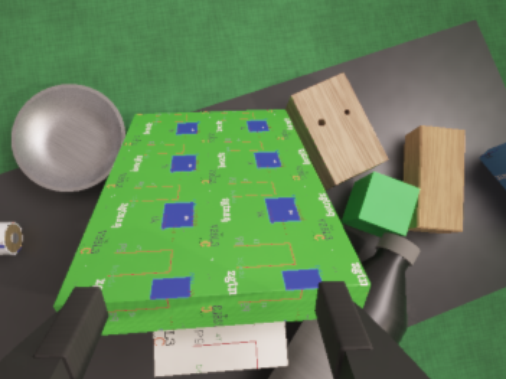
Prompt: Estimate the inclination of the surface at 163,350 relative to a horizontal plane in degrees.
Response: 0°

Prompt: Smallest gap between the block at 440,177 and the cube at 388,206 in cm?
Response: 0.6 cm

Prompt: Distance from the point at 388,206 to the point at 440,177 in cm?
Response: 6.0 cm

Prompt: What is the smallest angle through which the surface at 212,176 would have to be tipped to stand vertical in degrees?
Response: 44°

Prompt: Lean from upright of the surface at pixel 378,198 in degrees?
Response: 90°

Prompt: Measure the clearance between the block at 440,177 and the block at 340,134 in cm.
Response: 2.8 cm

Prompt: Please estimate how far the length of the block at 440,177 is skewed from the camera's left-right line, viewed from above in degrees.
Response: 85°

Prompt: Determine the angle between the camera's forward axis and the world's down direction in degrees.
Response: 12°

